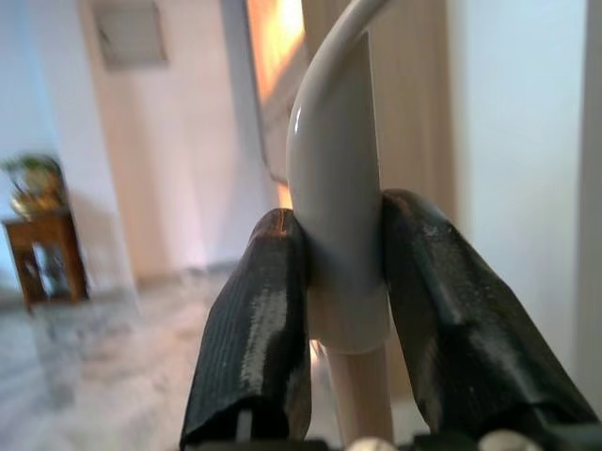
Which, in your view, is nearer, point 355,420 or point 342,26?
point 342,26

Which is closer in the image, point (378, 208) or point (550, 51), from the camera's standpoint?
point (378, 208)

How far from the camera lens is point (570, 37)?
2.732 ft

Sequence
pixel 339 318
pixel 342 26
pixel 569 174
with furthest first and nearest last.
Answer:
pixel 569 174
pixel 339 318
pixel 342 26

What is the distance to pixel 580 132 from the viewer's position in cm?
83.4

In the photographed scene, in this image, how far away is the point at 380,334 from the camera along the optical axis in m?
0.10

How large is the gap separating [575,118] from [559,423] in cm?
98.0

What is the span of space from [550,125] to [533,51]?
7.22 inches

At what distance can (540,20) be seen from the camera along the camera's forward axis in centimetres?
88.3

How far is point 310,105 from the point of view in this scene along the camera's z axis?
76 millimetres

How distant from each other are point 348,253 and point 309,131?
0.03 metres

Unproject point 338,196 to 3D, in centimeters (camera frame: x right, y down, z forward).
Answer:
(0.8, -0.5, 8.2)

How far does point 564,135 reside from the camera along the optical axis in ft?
2.83

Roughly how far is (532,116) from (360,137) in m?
1.04

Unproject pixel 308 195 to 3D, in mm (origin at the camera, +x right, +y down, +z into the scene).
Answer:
(1, -5, 84)

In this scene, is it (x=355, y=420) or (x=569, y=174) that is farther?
(x=569, y=174)

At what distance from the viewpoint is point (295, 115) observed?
0.08 metres

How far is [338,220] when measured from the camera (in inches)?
3.31

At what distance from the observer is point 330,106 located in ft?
0.25

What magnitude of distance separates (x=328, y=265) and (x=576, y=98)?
0.99 meters

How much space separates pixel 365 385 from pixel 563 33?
1.03 metres

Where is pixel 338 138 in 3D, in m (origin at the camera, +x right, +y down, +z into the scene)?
(0.007, -0.016, 0.078)

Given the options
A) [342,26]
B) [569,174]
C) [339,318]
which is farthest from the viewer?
[569,174]
